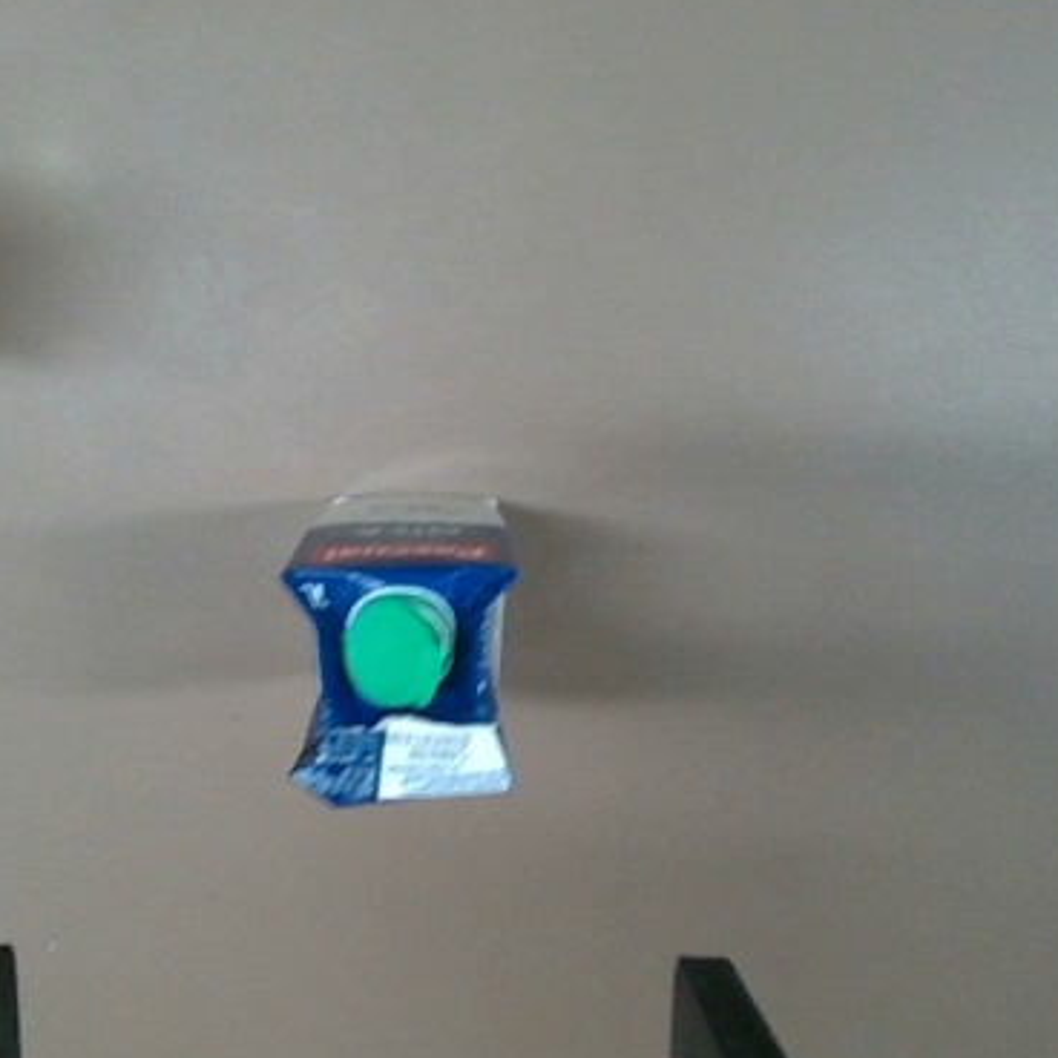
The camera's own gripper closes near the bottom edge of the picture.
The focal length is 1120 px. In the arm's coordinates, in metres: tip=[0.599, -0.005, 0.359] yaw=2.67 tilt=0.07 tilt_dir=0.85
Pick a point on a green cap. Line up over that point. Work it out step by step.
Green cap: pixel (398, 628)
Going straight down, the gripper lands at: (392, 717)
Error right in the image ≈ 0.002 m
Error up in the image ≈ 0.028 m
Image right, in the arm's axes = (cos(yaw), sin(yaw)) = (cos(2.67), sin(2.67)) = (-0.891, 0.454)
Image up, in the arm's axes = (-sin(yaw), cos(yaw)) = (-0.454, -0.891)
Move = error right × image right + error up × image up = 0.002 × (-0.891, 0.454) + 0.028 × (-0.454, -0.891) = (-0.014, -0.024) m
Goal = tip + move = (0.599, -0.005) + (-0.014, -0.024) = (0.585, -0.029) m
Distance to move = √((-0.014)² + (-0.024)²) = 0.028 m
Lined up before the move (within 0.02 m)? 0.028 ≥ 0.02, so no
